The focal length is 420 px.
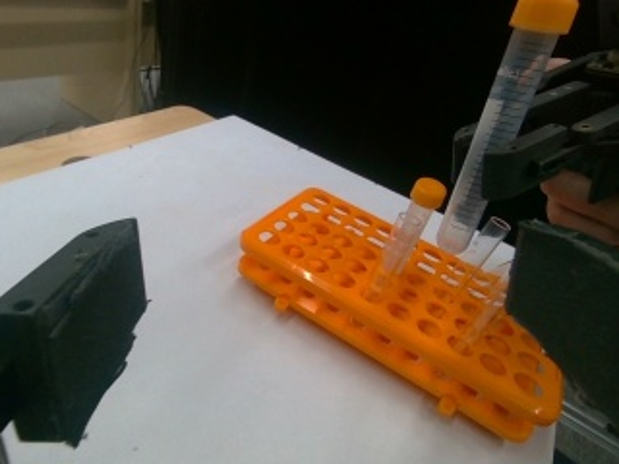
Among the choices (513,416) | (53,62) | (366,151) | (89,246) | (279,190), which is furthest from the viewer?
(53,62)

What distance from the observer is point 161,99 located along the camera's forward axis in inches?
57.81

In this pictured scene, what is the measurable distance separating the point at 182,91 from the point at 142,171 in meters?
1.100

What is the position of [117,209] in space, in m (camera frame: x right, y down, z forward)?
(-0.184, -0.021, 0.390)

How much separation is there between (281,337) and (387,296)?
3.34 inches

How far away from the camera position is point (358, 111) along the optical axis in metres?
1.183

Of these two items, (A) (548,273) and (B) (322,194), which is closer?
(A) (548,273)

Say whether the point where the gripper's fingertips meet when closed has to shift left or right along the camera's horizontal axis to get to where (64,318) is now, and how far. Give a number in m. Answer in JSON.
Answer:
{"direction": "left", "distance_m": 0.044}

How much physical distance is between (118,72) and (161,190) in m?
1.570

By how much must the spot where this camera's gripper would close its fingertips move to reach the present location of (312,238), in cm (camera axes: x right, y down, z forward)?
(-0.1, 0.4, 23.8)

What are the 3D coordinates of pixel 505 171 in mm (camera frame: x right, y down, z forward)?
(81, -25, 180)

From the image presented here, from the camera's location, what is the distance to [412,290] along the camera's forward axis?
12.77 inches

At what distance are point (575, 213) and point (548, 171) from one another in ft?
0.278

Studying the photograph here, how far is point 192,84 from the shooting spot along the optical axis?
143.1 centimetres

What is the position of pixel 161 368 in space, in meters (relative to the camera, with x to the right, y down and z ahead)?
(-0.098, 0.090, 0.270)

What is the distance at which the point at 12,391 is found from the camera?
0.065 meters

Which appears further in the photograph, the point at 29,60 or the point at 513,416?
the point at 29,60

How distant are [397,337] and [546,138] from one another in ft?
0.520

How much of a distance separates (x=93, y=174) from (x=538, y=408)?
0.435 m

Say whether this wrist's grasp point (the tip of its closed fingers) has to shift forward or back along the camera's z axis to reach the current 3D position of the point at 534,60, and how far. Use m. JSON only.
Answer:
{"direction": "forward", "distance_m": 0.060}

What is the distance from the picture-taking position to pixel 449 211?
0.205 metres

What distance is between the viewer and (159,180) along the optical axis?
0.448 m

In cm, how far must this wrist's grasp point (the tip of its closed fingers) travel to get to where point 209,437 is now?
18.7

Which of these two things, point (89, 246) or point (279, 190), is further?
point (279, 190)

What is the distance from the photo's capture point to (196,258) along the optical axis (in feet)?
1.194

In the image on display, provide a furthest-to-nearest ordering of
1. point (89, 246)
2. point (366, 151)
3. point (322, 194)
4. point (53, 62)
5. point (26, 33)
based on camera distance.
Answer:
point (53, 62)
point (26, 33)
point (366, 151)
point (322, 194)
point (89, 246)

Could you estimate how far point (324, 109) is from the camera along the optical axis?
1.251 meters
